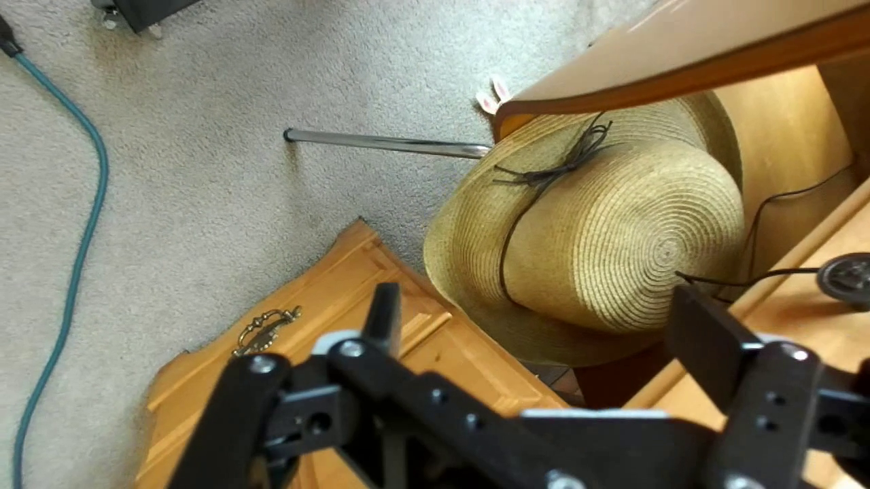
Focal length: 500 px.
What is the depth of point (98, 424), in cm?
73.1
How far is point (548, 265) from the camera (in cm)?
39.3
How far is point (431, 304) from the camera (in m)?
0.472
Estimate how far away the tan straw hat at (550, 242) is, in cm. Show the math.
Real size: about 26.7 cm
Opposite edges: (425, 260), (742, 215)
Size in pixels = sqrt((742 - 425)^2 + (260 - 215)^2) = 320 px
Depth = focal length * real size / size in pixels = 500 * 26.7 / 320 = 41.7 cm
